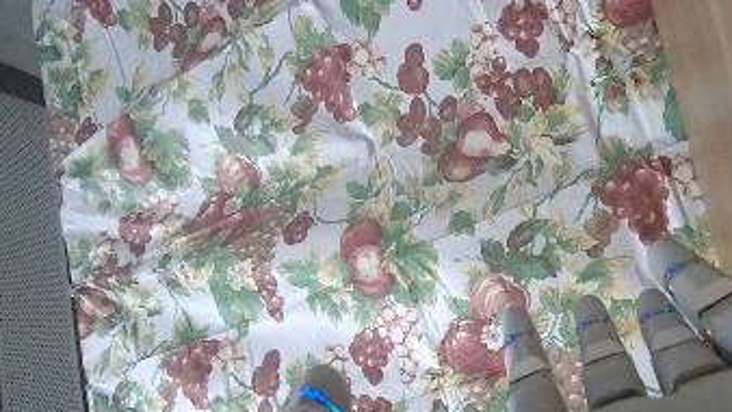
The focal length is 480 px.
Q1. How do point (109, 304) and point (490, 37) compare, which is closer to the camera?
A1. point (490, 37)

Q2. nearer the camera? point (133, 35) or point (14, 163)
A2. point (133, 35)

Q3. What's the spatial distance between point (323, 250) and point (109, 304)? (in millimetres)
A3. 361 millimeters

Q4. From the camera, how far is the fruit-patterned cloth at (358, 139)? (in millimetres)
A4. 672 millimeters

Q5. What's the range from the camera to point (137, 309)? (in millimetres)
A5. 762 millimeters

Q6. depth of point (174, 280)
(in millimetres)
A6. 724 millimeters

